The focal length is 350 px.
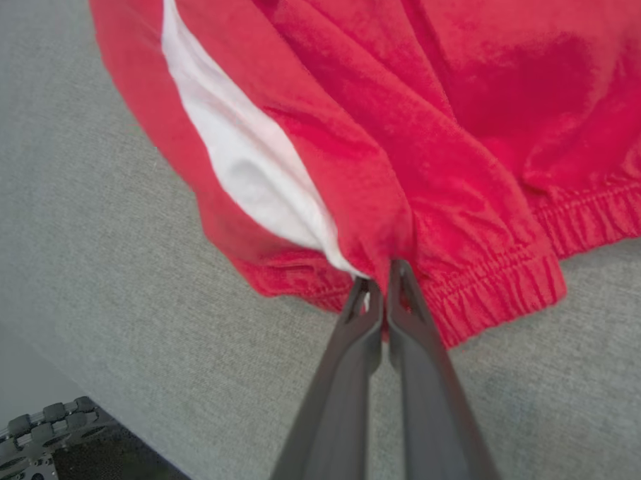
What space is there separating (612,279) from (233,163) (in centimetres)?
13.7

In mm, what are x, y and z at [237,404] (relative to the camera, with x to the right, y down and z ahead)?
(-36, 72, 158)

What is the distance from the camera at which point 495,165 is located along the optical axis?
0.106 meters

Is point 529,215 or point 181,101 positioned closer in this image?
point 529,215

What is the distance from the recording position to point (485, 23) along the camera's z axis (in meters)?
0.104

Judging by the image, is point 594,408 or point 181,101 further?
point 181,101

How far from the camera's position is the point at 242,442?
6.16 inches

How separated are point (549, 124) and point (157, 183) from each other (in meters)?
0.181

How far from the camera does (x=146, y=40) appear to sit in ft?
0.521

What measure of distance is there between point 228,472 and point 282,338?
0.224 ft

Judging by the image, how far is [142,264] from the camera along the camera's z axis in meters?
0.188

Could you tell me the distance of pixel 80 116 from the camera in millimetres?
228

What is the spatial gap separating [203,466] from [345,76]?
0.179 meters

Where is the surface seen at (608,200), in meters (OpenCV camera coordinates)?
(0.089, -0.012, 0.096)

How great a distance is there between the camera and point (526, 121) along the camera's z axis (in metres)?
0.111

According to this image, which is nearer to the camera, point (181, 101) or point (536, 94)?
point (536, 94)

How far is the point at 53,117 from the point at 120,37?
10.8cm

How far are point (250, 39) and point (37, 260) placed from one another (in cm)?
19.4

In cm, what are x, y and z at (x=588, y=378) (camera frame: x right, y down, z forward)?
(8.9, 4.6, 10.3)

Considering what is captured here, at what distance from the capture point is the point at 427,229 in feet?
0.374

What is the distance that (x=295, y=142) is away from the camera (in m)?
0.117
